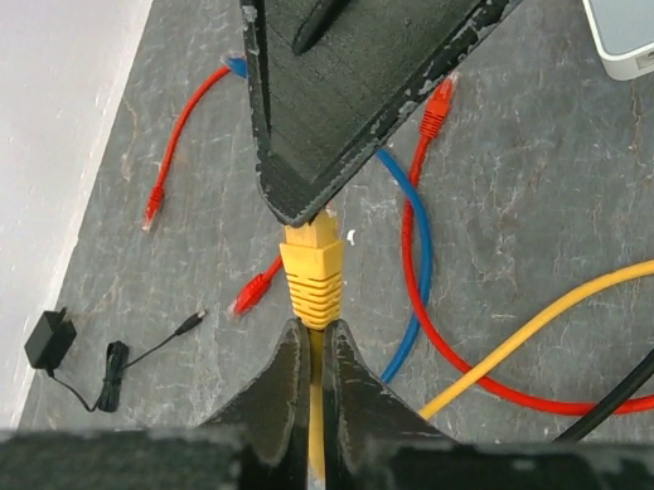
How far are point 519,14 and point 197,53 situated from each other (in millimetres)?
308

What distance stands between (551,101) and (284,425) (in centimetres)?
27.8

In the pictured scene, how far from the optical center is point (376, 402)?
0.09 meters

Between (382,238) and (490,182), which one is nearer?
(490,182)

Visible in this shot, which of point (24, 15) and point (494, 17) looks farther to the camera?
point (24, 15)

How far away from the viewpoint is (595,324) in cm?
26.3

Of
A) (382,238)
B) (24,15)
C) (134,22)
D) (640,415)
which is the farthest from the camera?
(134,22)

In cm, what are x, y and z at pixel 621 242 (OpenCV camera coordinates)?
(14.3, -0.1, 26.3)

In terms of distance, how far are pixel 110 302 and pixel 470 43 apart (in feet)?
1.62

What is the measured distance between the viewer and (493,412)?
28.3 centimetres

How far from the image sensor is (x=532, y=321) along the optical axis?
27.7 centimetres

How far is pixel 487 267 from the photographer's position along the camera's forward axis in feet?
0.99

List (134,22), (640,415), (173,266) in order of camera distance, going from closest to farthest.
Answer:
(640,415) < (173,266) < (134,22)

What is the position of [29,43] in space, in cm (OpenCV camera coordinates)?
(-28.6, -19.4, 52.9)

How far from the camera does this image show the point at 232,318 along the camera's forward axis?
41.4 cm

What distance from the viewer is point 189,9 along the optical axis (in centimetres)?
54.1

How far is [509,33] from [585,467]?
336 mm

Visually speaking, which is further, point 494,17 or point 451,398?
point 451,398

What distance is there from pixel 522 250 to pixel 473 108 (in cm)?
9.3

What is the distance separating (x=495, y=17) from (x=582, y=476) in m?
0.08

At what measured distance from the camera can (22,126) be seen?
0.54 m

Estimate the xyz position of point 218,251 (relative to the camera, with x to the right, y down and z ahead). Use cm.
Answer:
(-8.7, 0.5, 44.0)

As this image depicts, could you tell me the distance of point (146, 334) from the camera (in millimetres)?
474
